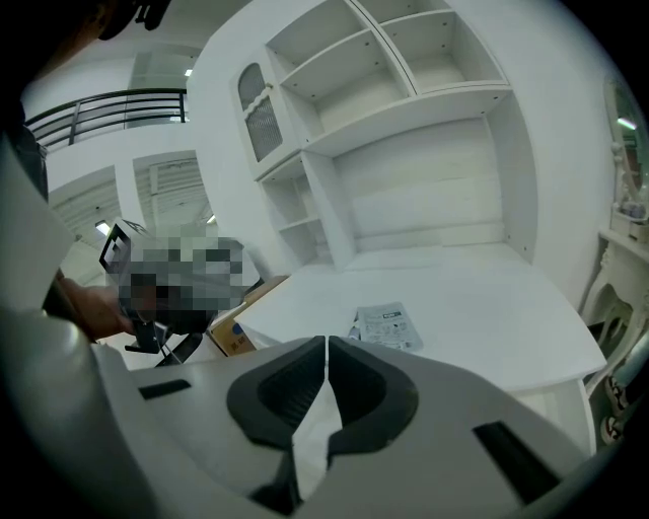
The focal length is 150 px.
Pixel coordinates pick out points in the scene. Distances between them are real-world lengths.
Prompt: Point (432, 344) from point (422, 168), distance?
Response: 62.4 centimetres

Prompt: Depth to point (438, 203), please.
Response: 52.6 centimetres

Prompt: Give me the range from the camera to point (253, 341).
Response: 54.2 centimetres

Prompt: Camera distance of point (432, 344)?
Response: 22.9 centimetres

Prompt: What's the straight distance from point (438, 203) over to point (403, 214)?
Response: 15.8 centimetres

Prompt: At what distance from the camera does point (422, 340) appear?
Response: 24.6 centimetres

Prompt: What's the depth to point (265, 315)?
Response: 49.5 centimetres

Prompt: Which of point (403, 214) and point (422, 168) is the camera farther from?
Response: point (403, 214)

